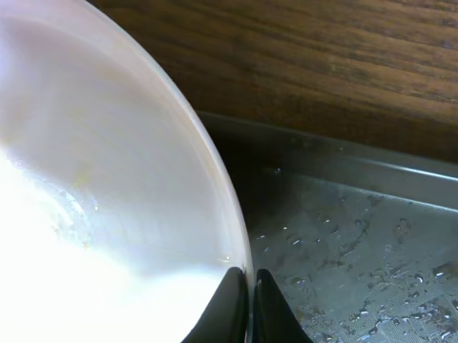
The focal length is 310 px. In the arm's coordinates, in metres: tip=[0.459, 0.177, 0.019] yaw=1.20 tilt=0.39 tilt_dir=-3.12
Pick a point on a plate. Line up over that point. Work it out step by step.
Plate: pixel (61, 191)
Going straight down, the gripper lands at: (257, 257)
Error right in the picture: about -0.081 m
Error up in the picture: about 0.023 m
Picture right, in the arm's axes = (cos(yaw), sin(yaw)) = (cos(1.20), sin(1.20)) = (0.362, 0.932)
Picture up, in the arm's axes = (-sin(yaw), cos(yaw)) = (-0.932, 0.362)
Move = error right * picture right + error up * picture up = -0.081 * (0.362, 0.932) + 0.023 * (-0.932, 0.362) = (-0.051, -0.067) m
Target = tip + move = (0.459, 0.177) + (-0.051, -0.067) = (0.408, 0.110) m
Distance to move = sqrt((-0.051)^2 + (-0.067)^2) = 0.084 m
Lined up before moving (within 0.02 m)? 0.084 >= 0.02, so no
